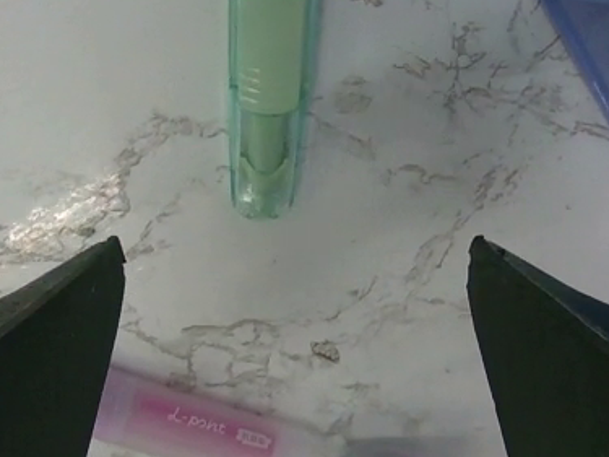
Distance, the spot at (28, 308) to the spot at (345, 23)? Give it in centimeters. 13.5 cm
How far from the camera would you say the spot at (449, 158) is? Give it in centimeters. 21.9 cm
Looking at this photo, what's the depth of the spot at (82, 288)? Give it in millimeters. 124 mm
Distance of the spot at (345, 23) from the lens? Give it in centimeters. 19.8 cm
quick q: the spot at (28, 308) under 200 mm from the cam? yes
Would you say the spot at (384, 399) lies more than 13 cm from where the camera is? yes
